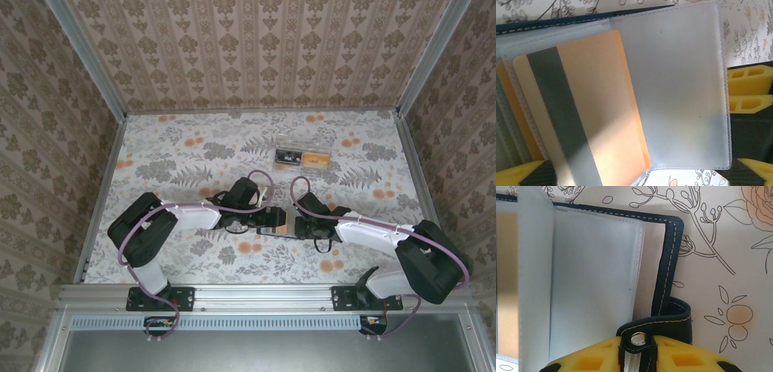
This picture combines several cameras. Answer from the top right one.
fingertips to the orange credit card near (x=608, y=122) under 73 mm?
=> Yes.
